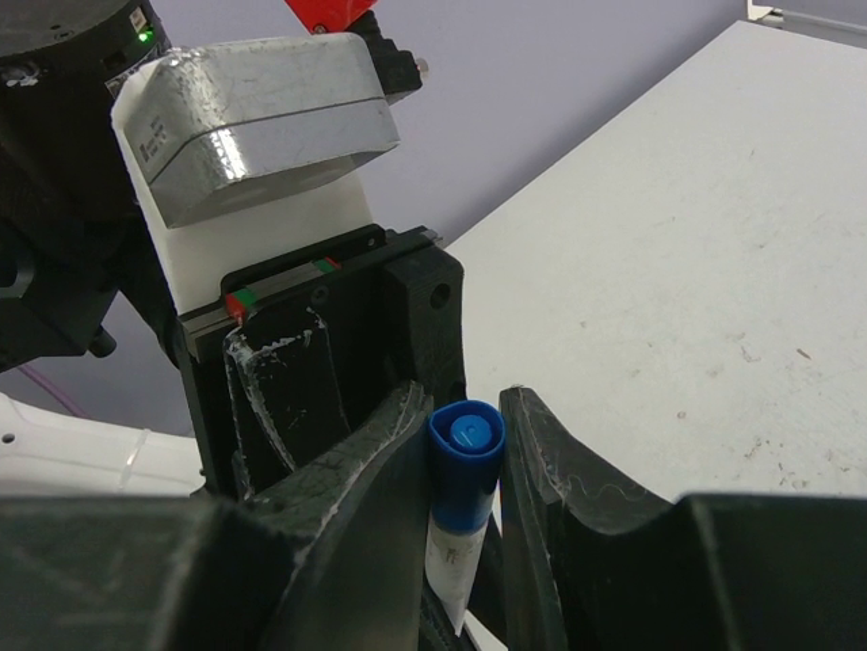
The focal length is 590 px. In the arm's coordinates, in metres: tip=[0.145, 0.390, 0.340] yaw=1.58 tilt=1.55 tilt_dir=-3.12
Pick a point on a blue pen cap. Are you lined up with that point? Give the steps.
Blue pen cap: at (466, 423)
Going straight down, the gripper lands at: (668, 641)
Gap right in the image ≈ 0.008 m (measured parallel to the ground, though from here the point appears left of the landing spot)
Gap up in the image ≈ -0.017 m (measured parallel to the ground, though from here the point appears above the landing spot)
Image right, in the arm's axes = (cos(yaw), sin(yaw)) = (cos(1.58), sin(1.58)) = (-0.009, 1.000)
Image up, in the arm's axes = (-sin(yaw), cos(yaw)) = (-1.000, -0.009)
Move = gap right × image right + gap up × image up = 0.008 × (-0.009, 1.000) + (-0.017) × (-1.000, -0.009) = (0.017, 0.008) m
Target = tip + move = (0.145, 0.390) + (0.017, 0.008) = (0.162, 0.398) m
Length of the move = √(0.017² + 0.008²) = 0.019 m
Lined up (within 0.02 m)? 0.019 < 0.02, so yes
